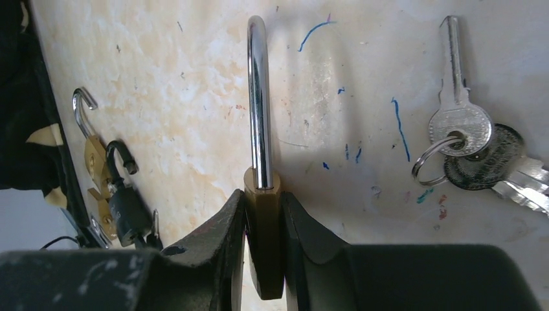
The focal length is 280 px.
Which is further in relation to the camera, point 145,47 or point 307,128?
point 145,47

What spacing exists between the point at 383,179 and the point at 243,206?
2.40 inches

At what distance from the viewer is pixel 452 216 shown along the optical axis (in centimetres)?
10.1

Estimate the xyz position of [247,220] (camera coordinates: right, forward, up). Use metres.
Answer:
(-0.012, 0.129, -0.029)

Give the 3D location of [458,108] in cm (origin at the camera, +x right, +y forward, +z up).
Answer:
(6.1, 9.2, 1.6)

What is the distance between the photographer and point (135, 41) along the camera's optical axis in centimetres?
22.6

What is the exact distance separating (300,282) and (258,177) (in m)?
0.055

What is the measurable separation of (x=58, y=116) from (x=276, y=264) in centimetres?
51.3

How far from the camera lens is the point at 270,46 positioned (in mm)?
137

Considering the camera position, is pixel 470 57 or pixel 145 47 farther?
pixel 145 47

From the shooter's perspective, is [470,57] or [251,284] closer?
[470,57]

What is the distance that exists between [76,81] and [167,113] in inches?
9.03

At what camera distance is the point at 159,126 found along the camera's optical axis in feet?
0.771

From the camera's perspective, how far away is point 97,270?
0.032 m

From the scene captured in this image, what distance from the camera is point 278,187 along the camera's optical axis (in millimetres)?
124

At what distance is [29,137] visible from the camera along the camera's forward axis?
1.481 ft

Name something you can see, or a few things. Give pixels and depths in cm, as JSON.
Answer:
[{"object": "silver shackle", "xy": [257, 97], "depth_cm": 11.9}, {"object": "brass padlock", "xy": [263, 259], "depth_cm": 12.5}]

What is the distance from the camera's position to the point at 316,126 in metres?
0.131
